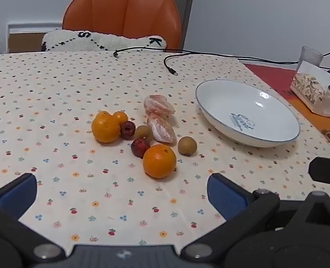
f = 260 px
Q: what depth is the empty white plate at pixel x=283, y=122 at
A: Roughly 470 millimetres
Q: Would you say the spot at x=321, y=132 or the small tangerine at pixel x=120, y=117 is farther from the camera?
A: The spot at x=321, y=132
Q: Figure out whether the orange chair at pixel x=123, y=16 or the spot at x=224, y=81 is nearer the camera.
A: The spot at x=224, y=81
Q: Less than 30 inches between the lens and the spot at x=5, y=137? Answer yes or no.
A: Yes
